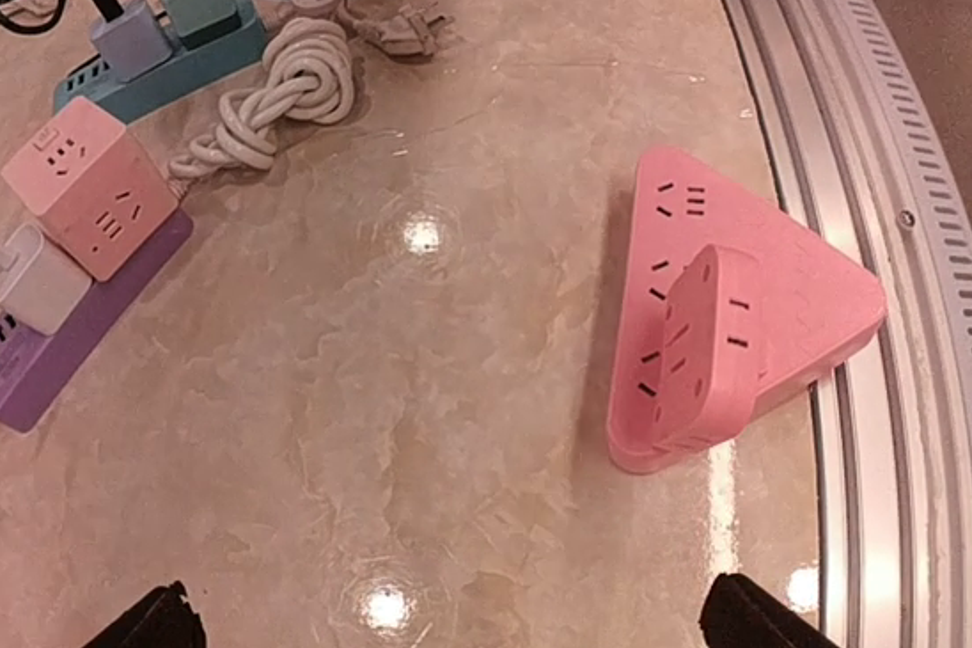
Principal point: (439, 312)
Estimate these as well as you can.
Along the camera's axes (x forward, y left, z up), how many centimetres is the teal strip from the gripper's fingertips in x, in y, and in z? Make each value positive if it lies on that axis's positive side of the fingertips.
Answer: (26.7, 16.9, 21.8)
